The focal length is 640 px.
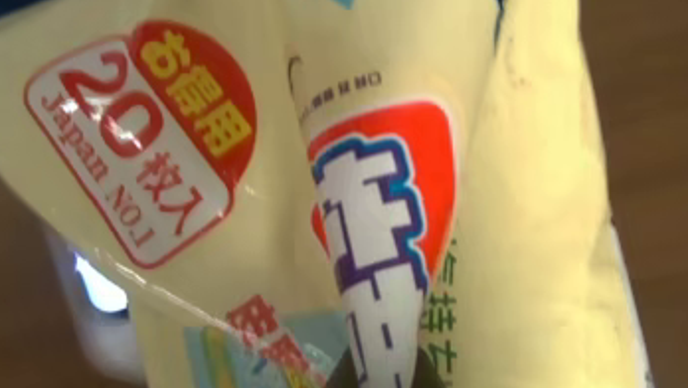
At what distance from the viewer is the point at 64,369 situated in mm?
355

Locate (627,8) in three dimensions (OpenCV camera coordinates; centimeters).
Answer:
(14.0, -9.1, 30.0)

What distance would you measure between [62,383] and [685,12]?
1.202 ft

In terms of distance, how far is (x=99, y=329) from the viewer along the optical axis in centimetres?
27.9

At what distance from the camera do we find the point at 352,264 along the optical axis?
8.6 centimetres

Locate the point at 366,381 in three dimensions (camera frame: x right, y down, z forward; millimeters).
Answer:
(3, 23, 81)

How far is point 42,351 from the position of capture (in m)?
0.362

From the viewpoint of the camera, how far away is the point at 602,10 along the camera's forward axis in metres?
0.304

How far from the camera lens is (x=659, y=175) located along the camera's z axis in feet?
0.911

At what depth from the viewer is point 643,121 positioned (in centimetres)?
28.5

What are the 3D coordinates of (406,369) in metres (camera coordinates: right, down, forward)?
(0.008, 0.022, 0.085)

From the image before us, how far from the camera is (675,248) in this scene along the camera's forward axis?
269 mm

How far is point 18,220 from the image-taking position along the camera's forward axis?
392 millimetres
